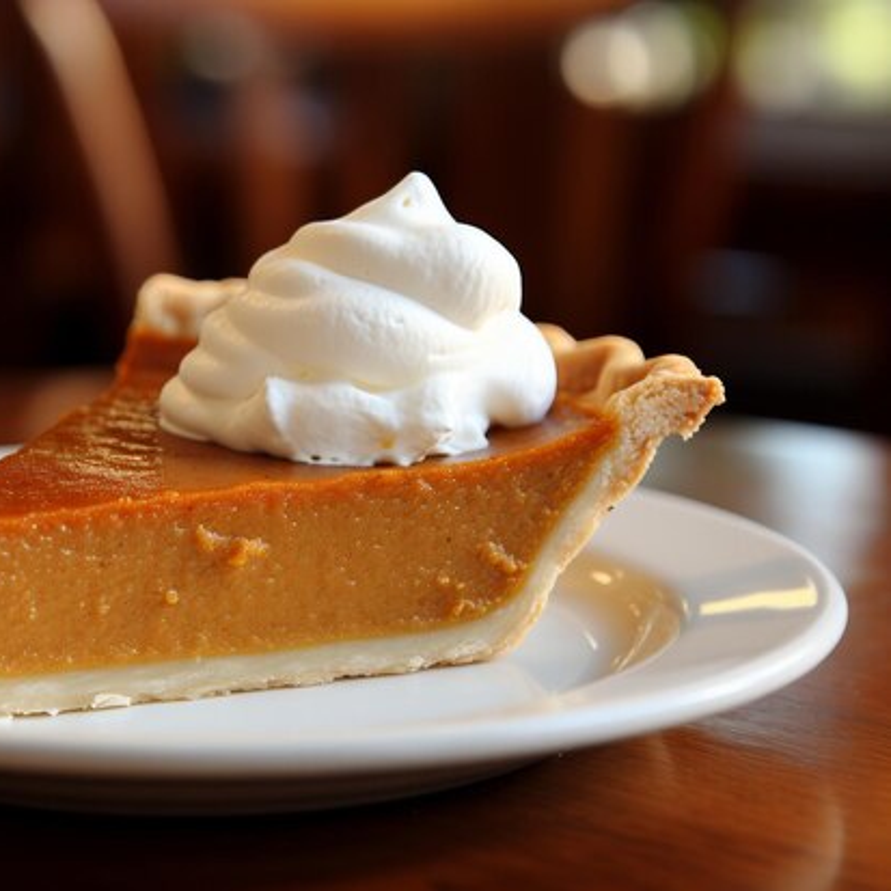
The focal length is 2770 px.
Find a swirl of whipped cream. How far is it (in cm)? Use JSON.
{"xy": [367, 341], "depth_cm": 39.8}
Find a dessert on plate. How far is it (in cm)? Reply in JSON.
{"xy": [285, 484], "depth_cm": 38.5}
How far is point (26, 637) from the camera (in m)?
0.38
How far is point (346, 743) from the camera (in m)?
0.31
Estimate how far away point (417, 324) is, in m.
0.40
